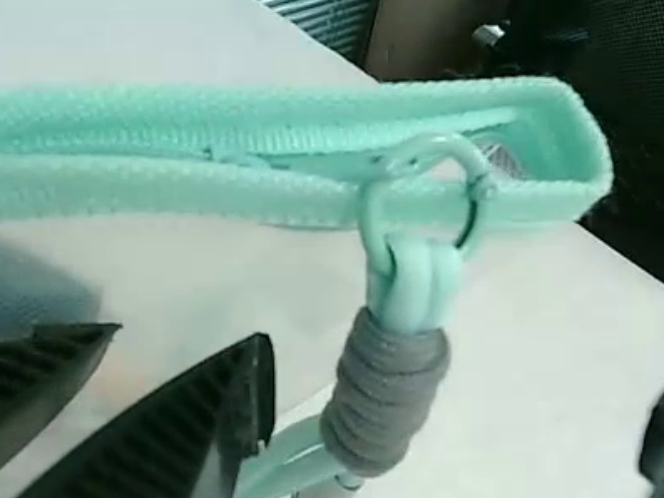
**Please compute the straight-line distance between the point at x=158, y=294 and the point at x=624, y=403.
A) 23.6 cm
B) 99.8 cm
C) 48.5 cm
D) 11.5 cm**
A)

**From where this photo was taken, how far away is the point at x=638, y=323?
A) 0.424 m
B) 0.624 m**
A)

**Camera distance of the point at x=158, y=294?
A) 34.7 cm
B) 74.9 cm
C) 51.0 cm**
A)

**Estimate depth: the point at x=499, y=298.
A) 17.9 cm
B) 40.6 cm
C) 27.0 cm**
B)

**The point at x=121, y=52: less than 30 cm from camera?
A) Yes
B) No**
B)

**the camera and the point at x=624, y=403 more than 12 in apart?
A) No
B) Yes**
B)

